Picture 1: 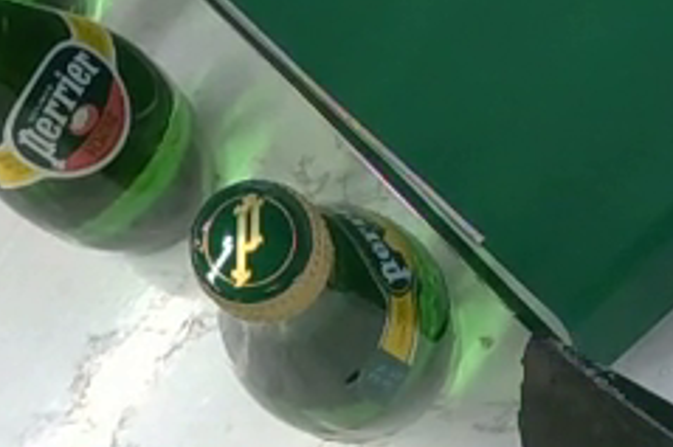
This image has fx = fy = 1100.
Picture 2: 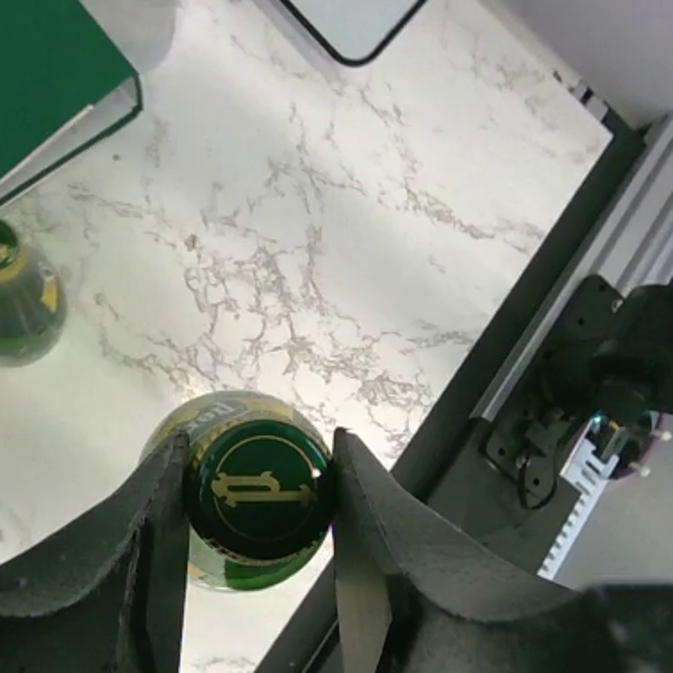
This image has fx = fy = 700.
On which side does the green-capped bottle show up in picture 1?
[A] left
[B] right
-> A
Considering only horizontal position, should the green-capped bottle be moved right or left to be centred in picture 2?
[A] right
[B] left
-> A
